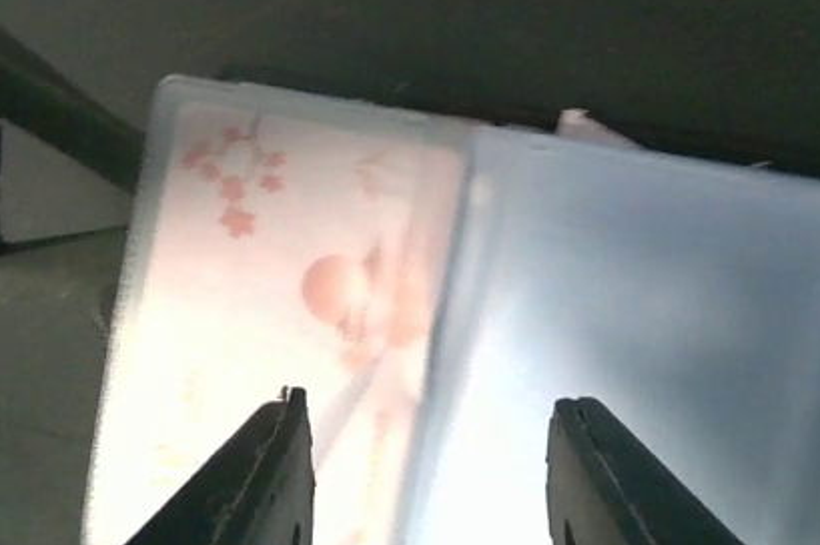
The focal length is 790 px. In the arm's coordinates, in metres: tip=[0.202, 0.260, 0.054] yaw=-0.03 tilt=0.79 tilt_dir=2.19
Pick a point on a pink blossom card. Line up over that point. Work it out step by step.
Pink blossom card: at (291, 231)
Spot straight below the gripper: (552, 402)
Offset right in the picture ≈ -0.047 m
Offset up in the picture ≈ 0.030 m
Picture right, in the arm's axes = (cos(yaw), sin(yaw)) = (cos(-0.03), sin(-0.03)) = (1.000, -0.030)
Picture up, in the arm's axes = (-sin(yaw), cos(yaw)) = (0.030, 1.000)
Move = offset right * picture right + offset up * picture up = -0.047 * (1.000, -0.030) + 0.030 * (0.030, 1.000) = (-0.046, 0.031) m
Goal = tip + move = (0.202, 0.260) + (-0.046, 0.031) = (0.156, 0.291) m
Length of the move = sqrt((-0.046)^2 + 0.031^2) = 0.055 m
Lined up before the move (within 0.02 m)? 0.055 >= 0.02, so no
